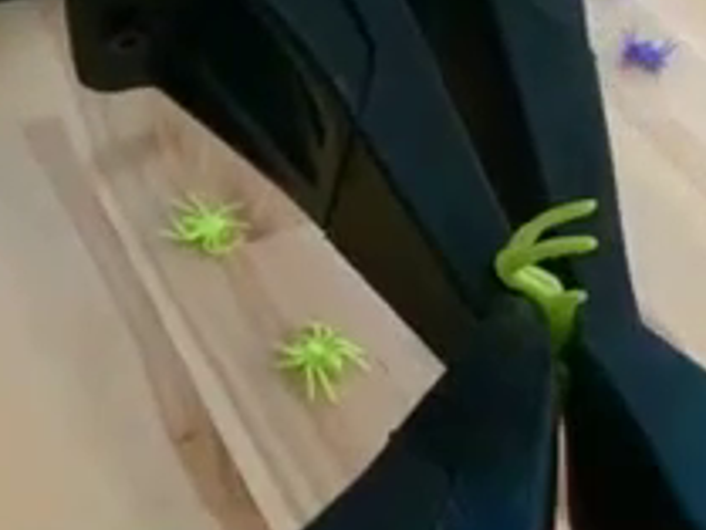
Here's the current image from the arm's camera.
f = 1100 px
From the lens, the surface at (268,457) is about thirty-eight centimetres away.
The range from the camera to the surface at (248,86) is fourteen centimetres.
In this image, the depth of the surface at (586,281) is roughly eleven centimetres.
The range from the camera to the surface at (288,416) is thirty-nine centimetres.
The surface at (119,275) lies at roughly forty-three centimetres from the camera.
